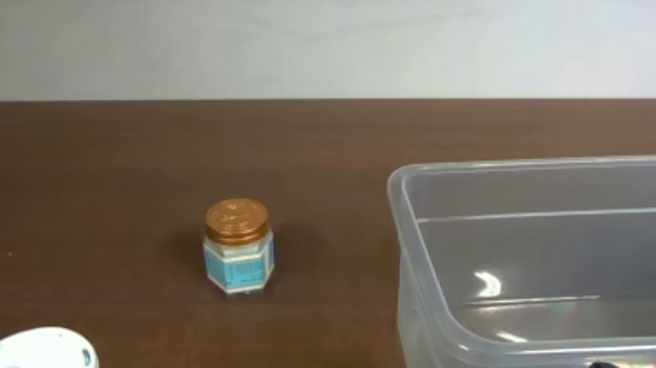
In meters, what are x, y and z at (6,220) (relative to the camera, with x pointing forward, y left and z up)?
(0.422, 0.248, -0.028)

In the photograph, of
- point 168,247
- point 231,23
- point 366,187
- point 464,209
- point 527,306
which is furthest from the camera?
point 231,23

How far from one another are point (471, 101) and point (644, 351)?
44.7cm

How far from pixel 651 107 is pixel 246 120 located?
43.2 cm

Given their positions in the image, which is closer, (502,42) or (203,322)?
(203,322)

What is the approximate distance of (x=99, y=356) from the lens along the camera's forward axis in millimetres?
310

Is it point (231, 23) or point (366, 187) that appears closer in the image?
point (366, 187)

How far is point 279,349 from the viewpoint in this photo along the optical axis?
0.32 m

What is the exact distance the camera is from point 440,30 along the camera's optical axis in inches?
23.08

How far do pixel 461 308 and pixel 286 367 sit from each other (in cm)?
11.5

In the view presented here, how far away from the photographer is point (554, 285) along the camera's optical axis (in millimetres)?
350

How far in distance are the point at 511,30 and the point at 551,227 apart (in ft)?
1.06

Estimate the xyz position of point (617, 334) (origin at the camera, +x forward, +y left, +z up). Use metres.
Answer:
(0.330, -0.169, -0.088)

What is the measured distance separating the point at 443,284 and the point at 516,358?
13.8 centimetres

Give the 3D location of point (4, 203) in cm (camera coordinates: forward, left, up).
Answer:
(44.1, 26.0, -1.5)

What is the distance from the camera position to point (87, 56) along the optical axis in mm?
590

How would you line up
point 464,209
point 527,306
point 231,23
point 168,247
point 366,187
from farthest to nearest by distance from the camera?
point 231,23
point 366,187
point 168,247
point 527,306
point 464,209

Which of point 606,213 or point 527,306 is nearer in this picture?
point 606,213

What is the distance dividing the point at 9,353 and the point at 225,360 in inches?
6.52

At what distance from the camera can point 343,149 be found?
525 mm

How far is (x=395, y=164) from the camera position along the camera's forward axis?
501mm

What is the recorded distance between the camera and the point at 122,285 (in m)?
0.36

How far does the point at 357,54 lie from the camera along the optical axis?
0.60 metres
